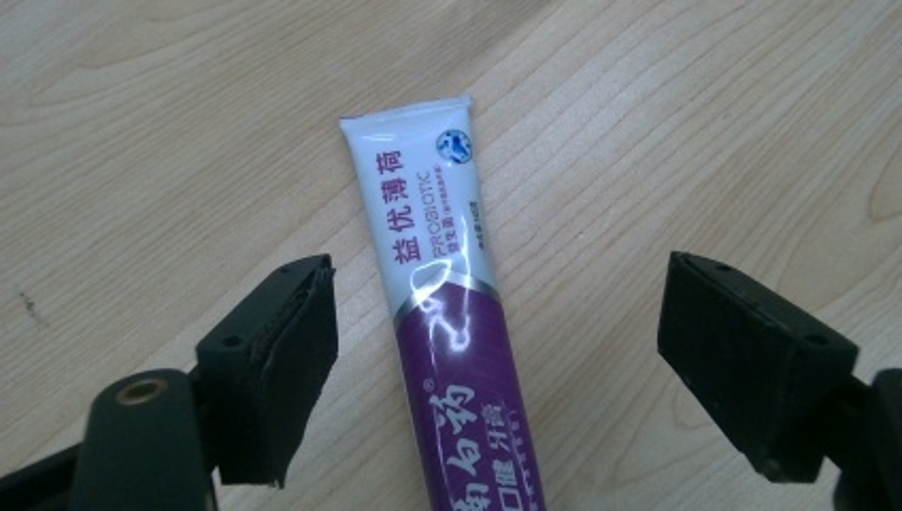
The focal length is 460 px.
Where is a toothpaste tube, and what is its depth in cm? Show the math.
Position in the image: (409, 141)
Edge pixels: (395, 322), (499, 302)
Span in pixels = sqrt((499 - 395)**2 + (322 - 302)**2) = 106 px
Real span ~ 3.2 cm
Distance = focal length * real span / span in pixels = 460 * 3.2 / 106 = 13.9 cm
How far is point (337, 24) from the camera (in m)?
0.171
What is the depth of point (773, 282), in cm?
15.4
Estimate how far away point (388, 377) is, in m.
0.151
